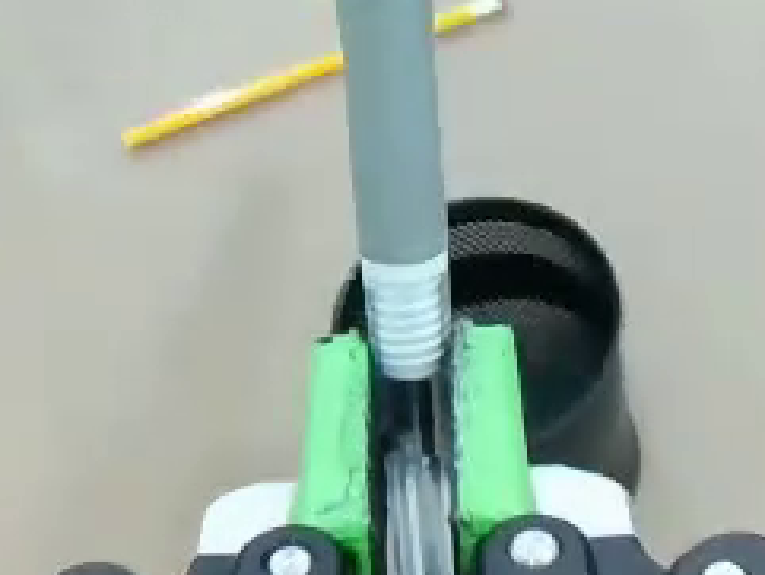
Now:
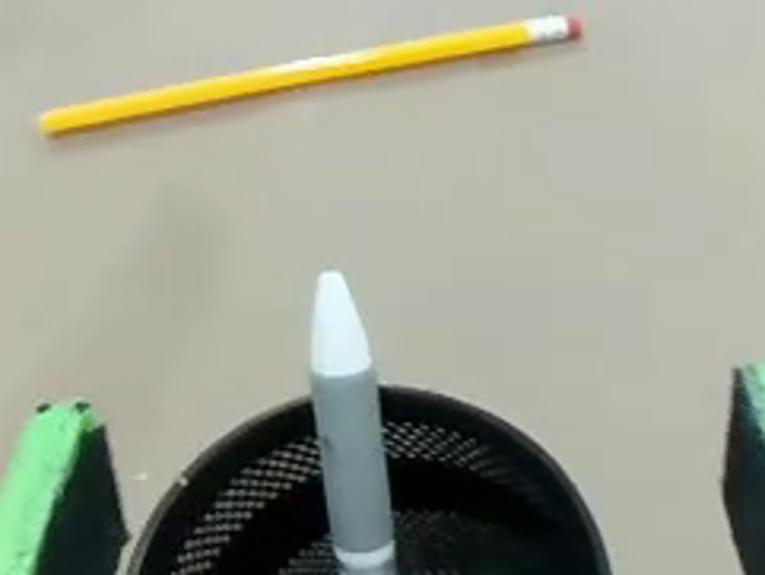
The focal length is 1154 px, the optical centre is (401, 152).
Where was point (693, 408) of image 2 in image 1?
[639, 231]
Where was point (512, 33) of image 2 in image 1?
[460, 15]
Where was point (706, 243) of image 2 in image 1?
[624, 128]
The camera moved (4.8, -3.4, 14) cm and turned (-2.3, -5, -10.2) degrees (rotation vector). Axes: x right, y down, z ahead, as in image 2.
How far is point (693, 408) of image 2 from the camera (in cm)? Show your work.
In image 1: (639, 231)
Lens distortion: too large to triangulate
Depth ≈ 29.0 cm
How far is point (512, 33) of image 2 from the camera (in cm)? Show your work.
In image 1: (460, 15)
Lens distortion: small
With the camera's turn undone = (460, 15) rotated by (2.3, 5, 10.2) degrees = (590, -12)
Disparity in x = 590 − 512 = 78 px
Pixels from centre = 590 − 401 = 189 px
Depth = (focal length × move right − pixels from centre × move ahead) ÷ disparity = (1154 × 4.8 − 189 × 14) ÷ 78 = (5539.2 − 2646) ÷ 78 = 2893.2 ÷ 78 = 37.1 cm
